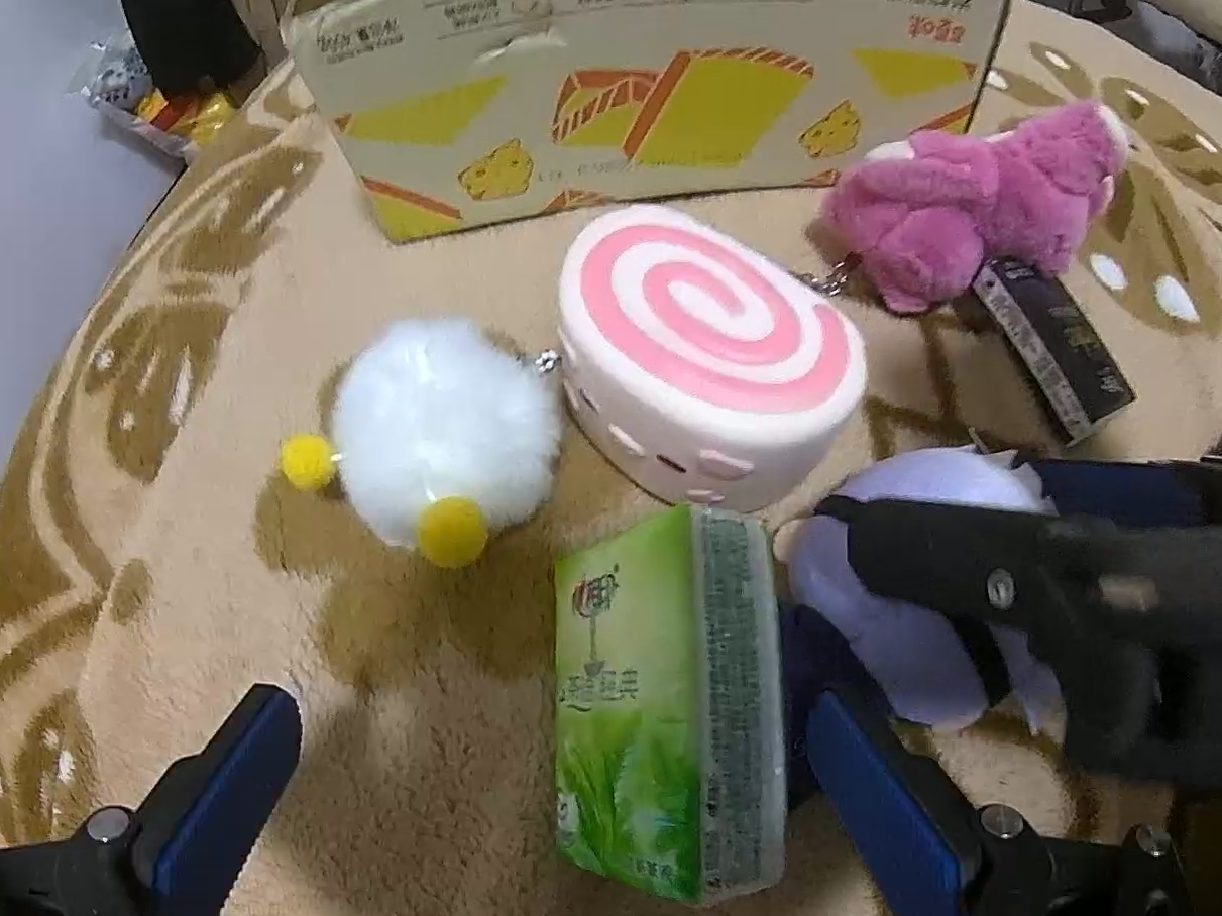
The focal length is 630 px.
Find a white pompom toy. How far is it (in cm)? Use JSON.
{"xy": [448, 431], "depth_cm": 14.6}
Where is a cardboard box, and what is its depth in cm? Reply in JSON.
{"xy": [565, 38], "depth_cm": 15.0}
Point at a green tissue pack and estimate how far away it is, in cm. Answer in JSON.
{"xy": [672, 786], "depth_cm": 10.1}
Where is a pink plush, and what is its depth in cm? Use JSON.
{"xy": [929, 207], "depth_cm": 15.1}
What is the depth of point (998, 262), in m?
0.156
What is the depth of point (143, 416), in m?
0.236
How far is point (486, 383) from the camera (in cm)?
14.9
